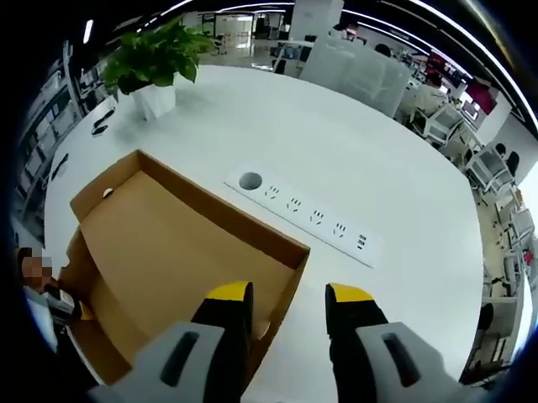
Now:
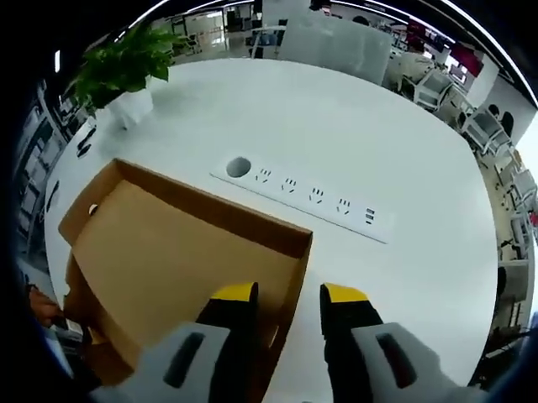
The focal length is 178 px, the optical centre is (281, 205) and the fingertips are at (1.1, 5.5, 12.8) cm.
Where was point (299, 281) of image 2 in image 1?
[292, 291]
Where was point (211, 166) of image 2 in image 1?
[225, 175]
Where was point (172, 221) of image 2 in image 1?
[183, 218]
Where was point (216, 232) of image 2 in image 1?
[222, 234]
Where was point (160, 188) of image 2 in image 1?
[175, 186]
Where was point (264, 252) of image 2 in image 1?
[264, 259]
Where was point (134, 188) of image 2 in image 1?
[150, 181]
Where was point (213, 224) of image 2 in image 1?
[221, 227]
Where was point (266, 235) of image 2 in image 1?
[268, 244]
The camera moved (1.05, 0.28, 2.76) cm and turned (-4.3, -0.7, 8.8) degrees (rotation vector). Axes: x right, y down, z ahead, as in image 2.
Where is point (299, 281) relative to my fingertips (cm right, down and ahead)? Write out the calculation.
Match in image 1: (292, 291)
Lens distortion: too large to triangulate
Estimated depth ≈ 11.4 cm
Right of the camera ≈ 1.3 cm
Down from the camera ≈ 5.3 cm
From the fingertips = (right, down, depth) − fingertips = (1.3, 5.3, 11.4) − (1.1, 5.5, 12.8) = (0.2, -0.2, -1.4) cm
Between the fingers? yes
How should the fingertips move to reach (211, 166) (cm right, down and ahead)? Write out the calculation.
Match in image 1: (225, 175)
Lens distortion: too large to triangulate
Estimated depth ≈ 27.4 cm
Right of the camera ≈ -11.6 cm
Down from the camera ≈ -6.4 cm
From the fingertips = (right, down, depth) − fingertips = (-11.6, -6.4, 27.4) − (1.1, 5.5, 12.8) = (-12.7, -11.9, 14.6) cm
Between the fingers? no
